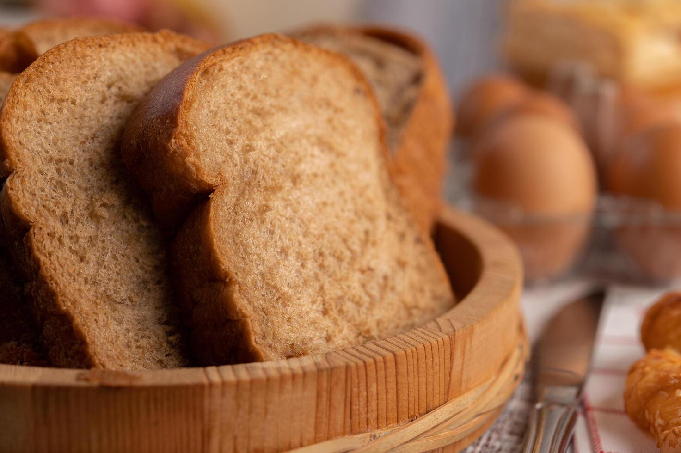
For a two-finger grasp, how wide is the brown egg at (536, 189)? A rough figure will do.
=> ~5 cm
